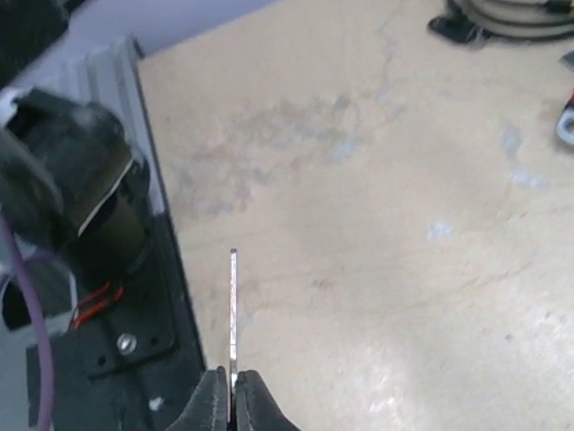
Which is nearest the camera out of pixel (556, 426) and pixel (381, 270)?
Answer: pixel (556, 426)
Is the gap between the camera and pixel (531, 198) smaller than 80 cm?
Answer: Yes.
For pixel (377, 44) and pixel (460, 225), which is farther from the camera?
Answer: pixel (377, 44)
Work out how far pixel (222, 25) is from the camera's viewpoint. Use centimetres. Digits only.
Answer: 64
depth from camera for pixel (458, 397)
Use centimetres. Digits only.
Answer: 35
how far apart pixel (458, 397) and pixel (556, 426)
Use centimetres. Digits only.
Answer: 5
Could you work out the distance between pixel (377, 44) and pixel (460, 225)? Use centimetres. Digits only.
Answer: 21
